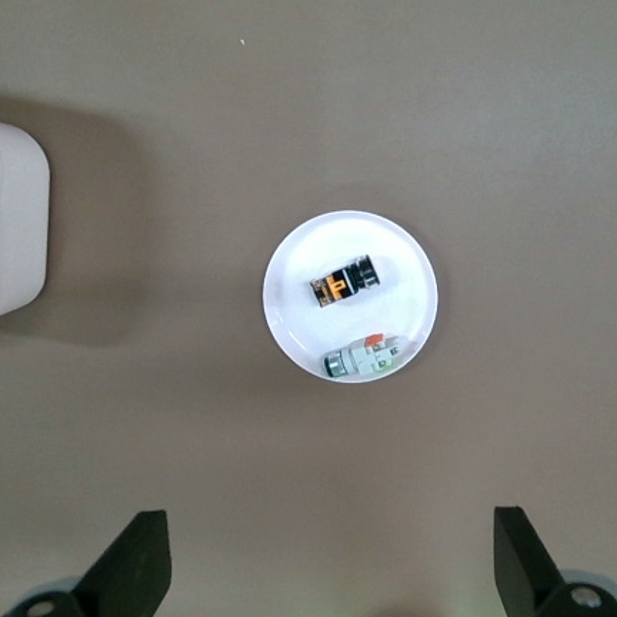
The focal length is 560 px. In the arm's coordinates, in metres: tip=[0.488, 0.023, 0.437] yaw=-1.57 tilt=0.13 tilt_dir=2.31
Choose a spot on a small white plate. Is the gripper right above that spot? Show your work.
Small white plate: pixel (400, 304)
Where the gripper would land: (393, 291)
Offset right in the image ≈ 0.008 m
Offset up in the image ≈ -0.015 m
Image right, in the arm's axes = (cos(yaw), sin(yaw)) = (cos(-1.57), sin(-1.57)) = (0.001, -1.000)
Image up, in the arm's axes = (-sin(yaw), cos(yaw)) = (1.000, 0.001)
Move = offset right · image right + offset up · image up = 0.008 · (0.001, -1.000) + (-0.015) · (1.000, 0.001) = (-0.015, -0.008) m
New position = tip + move = (0.488, 0.023) + (-0.015, -0.008) = (0.473, 0.015) m
Distance to move = √((-0.015)² + (-0.008)²) = 0.017 m
Lined up (within 0.02 m)? 0.017 < 0.02, so yes
